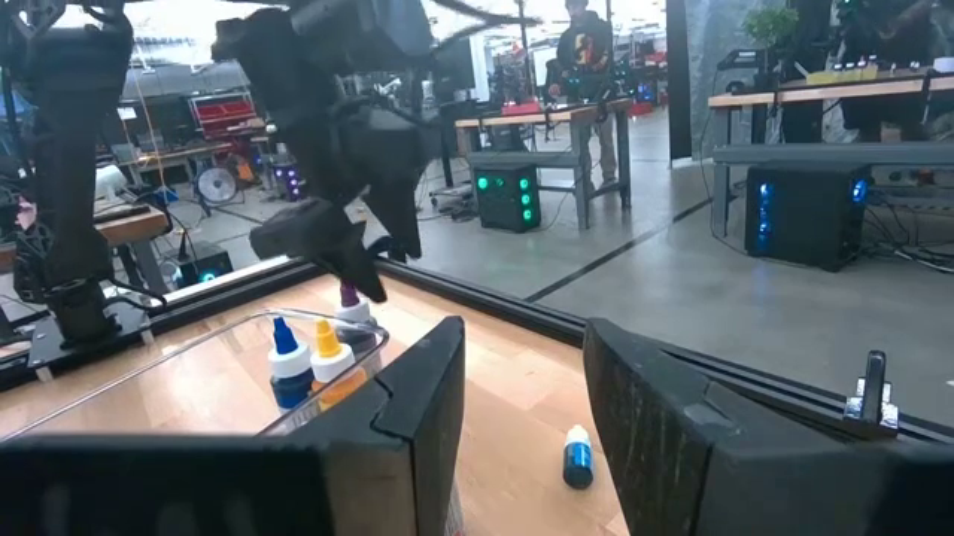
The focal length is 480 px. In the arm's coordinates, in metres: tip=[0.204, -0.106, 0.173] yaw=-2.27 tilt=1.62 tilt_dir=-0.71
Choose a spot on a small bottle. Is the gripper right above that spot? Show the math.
Small bottle: at (577, 454)
Where the gripper would land: below the image
Offset right in the image ≈ 0.029 m
Offset up in the image ≈ 0.158 m
Image right, in the arm's axes = (cos(yaw), sin(yaw)) = (cos(-2.27), sin(-2.27)) = (-0.644, -0.765)
Image up, in the arm's axes = (-sin(yaw), cos(yaw)) = (0.765, -0.644)
Move = offset right × image right + offset up × image up = 0.029 × (-0.644, -0.765) + 0.158 × (0.765, -0.644) = (0.102, -0.124) m
Target = tip + move = (0.204, -0.106) + (0.102, -0.124) = (0.306, -0.230) m
Length of the move = √(0.102² + (-0.124)²) = 0.161 m
Lined up (within 0.02 m)? 0.161 ≥ 0.02, so no
